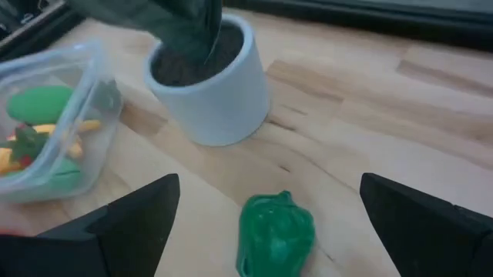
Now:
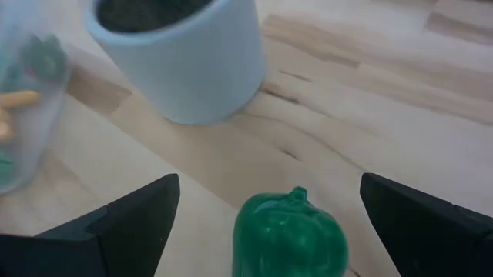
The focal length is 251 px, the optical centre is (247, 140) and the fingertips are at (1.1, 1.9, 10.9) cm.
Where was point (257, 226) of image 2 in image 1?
[253, 214]
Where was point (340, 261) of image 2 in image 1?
[308, 238]
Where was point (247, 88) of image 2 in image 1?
[255, 119]
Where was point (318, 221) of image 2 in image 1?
[294, 211]
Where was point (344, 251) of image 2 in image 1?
[312, 233]
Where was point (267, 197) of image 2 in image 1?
[262, 196]
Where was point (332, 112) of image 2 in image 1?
[320, 138]
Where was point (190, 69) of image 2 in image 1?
[213, 107]
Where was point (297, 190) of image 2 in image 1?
[284, 192]
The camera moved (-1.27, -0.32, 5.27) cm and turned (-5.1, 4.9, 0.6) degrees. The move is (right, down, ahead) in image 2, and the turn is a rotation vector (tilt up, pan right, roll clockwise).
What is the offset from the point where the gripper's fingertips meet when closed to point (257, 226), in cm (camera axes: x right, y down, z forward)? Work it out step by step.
In image 1: (253, 214)
Lens distortion: small
With the camera's turn undone = (253, 214) rotated by (5.1, -4.9, -0.6) degrees = (232, 190)
Parallax in y = 190 - 226 = -36 px
Pixels from centre = 190 - 140 = 50 px
Depth = (focal length × move down - pixels from centre × move ahead) / parallax = (251 × (-0.32) - 50 × 5.27) / (-36) = (-80.32 - 263.5) / (-36) = -343.82 / (-36) = 9.6 cm
Right of the camera = (x - centre x) × depth / focal length = (257 - 247) × 9.6 / 251 = 0.4 cm
Down from the camera = (y - centre y) × depth / focal length = (226 - 140) × 9.6 / 251 = 3.3 cm
Offset = (right, down, depth) - fingertips = (0.4, 3.3, 9.6) - (1.1, 1.9, 10.9) = (-0.7, 1.4, -1.3) cm
Between the fingers? yes
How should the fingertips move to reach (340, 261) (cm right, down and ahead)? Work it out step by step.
In image 1: (308, 238)
Lens distortion: small
With the camera's turn undone = (308, 238) rotated by (5.1, -4.9, -0.6) degrees = (285, 211)
Parallax in x = 285 - 340 = -55 px
Pixels from centre = 285 - 247 = 38 px
Depth = (focal length × move right - pixels from centre × move ahead) / parallax = (251 × (-1.27) - 38 × 5.27) / (-55) = (-318.77 - 200.26) / (-55) = -519.03 / (-55) = 9.4 cm
Right of the camera = (x - centre x) × depth / focal length = (340 - 247) × 9.4 / 251 = 3.5 cm
Down from the camera = (y - centre y) × depth / focal length = (261 - 140) × 9.4 / 251 = 4.5 cm
Offset = (right, down, depth) - fingertips = (3.5, 4.5, 9.4) - (1.1, 1.9, 10.9) = (2.4, 2.6, -1.5) cm
Between the fingers? no
